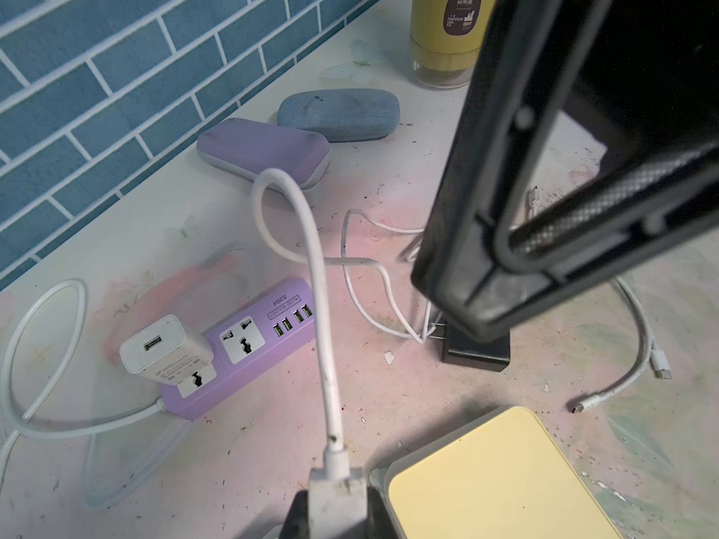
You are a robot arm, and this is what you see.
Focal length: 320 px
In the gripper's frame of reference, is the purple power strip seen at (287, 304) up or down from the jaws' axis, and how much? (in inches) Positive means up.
-1.8
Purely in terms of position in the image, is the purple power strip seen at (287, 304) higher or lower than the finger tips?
higher
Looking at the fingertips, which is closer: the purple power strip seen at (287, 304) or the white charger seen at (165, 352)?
white charger
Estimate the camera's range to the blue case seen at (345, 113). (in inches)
15.9
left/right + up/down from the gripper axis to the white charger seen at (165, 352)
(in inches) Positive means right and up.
[-4.8, -1.7]
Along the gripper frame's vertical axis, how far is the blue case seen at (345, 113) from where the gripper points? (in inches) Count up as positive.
4.3
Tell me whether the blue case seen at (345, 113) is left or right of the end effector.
right
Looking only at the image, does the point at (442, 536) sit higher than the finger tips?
no
